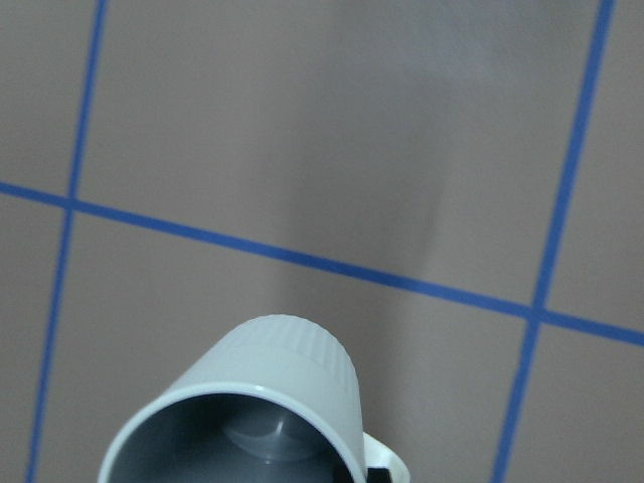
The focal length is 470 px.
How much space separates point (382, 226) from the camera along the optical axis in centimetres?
36.7

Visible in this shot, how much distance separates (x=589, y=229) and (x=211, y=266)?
29.6 cm

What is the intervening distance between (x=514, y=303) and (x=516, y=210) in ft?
0.229

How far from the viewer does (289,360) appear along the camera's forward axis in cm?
14.1

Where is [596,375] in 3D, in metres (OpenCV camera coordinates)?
(0.201, 0.100, 0.342)

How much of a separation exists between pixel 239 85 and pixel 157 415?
0.985 feet

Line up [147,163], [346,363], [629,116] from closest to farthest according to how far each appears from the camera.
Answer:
[346,363]
[629,116]
[147,163]

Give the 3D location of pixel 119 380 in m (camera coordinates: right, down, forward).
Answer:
(-0.183, 0.127, 0.418)

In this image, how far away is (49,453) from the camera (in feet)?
1.428

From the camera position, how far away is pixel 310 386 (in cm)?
13.1

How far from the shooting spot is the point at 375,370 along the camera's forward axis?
374 mm

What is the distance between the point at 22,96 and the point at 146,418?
1.342 ft

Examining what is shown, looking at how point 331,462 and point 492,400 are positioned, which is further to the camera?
point 492,400

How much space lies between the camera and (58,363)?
42.9 centimetres

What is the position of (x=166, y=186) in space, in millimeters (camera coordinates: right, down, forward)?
(-135, -46, 401)

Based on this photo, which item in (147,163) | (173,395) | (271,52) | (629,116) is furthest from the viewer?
(147,163)

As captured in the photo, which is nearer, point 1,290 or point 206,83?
point 206,83

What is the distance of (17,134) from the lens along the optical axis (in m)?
0.426

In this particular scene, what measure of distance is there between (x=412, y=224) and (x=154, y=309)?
23.4cm

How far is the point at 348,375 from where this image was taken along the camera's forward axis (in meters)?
0.163

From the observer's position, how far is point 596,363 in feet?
1.122

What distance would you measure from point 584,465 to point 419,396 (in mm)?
129

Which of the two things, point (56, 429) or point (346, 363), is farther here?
point (56, 429)
